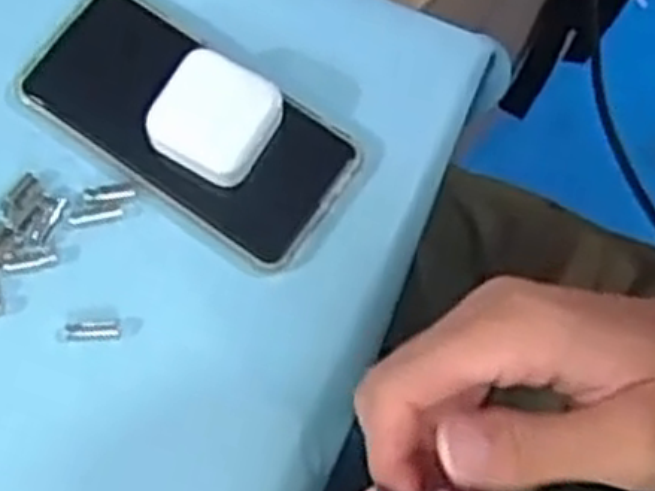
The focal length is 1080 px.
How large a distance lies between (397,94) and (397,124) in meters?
0.02

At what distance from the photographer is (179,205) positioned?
1.709ft

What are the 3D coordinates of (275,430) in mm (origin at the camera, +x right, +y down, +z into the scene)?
(-24, 85, 497)

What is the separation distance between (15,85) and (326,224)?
17.1cm

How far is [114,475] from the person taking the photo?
0.49 metres

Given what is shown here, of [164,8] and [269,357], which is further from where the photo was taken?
[164,8]

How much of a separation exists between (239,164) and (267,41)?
0.263 feet

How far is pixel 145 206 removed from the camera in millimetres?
520

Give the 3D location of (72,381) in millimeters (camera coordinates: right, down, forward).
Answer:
(-118, 63, 496)

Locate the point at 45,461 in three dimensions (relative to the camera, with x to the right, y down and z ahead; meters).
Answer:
(-0.128, 0.099, 0.487)

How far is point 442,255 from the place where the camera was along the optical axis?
0.64 meters

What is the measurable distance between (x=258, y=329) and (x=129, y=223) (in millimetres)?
82

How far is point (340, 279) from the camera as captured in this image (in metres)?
0.52

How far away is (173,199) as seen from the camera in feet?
1.71

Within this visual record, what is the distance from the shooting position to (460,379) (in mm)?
321

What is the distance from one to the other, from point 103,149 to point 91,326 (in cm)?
8.8

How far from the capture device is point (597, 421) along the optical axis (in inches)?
12.37

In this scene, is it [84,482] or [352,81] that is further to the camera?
[352,81]

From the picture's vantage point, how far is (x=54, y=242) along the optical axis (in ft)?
1.70

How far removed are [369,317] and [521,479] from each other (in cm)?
21.1
